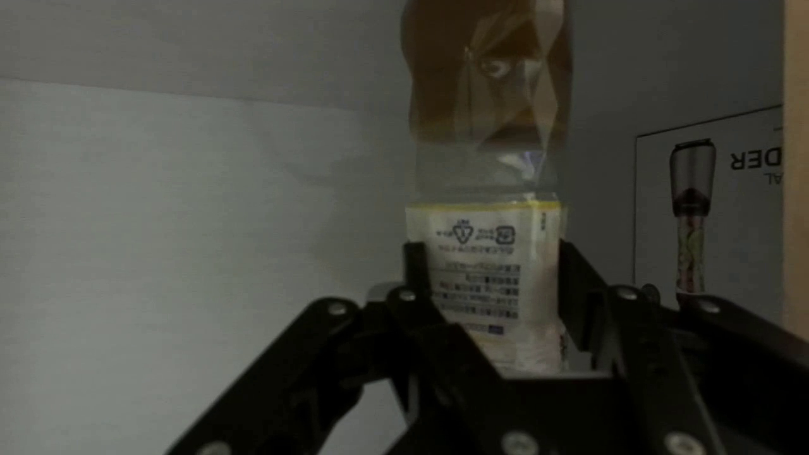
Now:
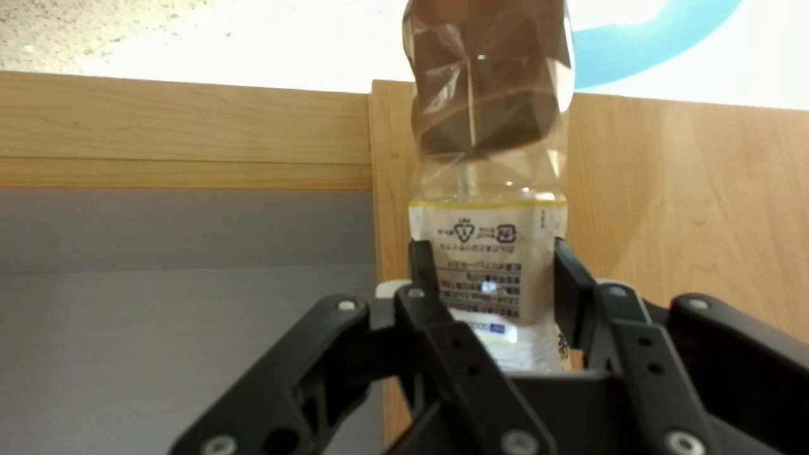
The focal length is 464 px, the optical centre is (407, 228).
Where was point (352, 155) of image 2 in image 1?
out of view
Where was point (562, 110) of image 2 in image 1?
moved
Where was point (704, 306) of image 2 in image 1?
on the gripper
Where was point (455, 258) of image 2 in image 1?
moved
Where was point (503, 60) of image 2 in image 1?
moved
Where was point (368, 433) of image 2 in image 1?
hidden
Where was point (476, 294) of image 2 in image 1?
moved
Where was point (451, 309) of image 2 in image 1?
moved
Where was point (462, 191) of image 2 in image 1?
moved
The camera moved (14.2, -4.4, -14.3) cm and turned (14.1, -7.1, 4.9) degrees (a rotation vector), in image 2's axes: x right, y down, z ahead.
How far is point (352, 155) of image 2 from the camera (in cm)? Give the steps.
In image 1: out of view, so can't triangulate
Depth: about 29.7 cm
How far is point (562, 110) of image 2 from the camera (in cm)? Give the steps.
In image 1: it moved, so can't triangulate
Depth: about 16.4 cm
